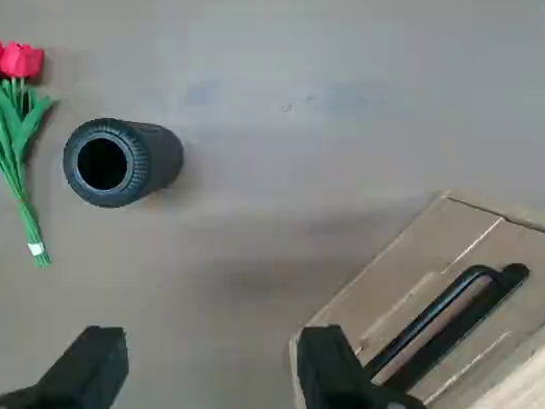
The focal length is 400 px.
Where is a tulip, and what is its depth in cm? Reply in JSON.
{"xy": [22, 58], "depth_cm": 53.6}
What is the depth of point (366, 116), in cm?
58.3
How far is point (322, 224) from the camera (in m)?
0.612
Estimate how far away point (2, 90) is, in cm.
53.1
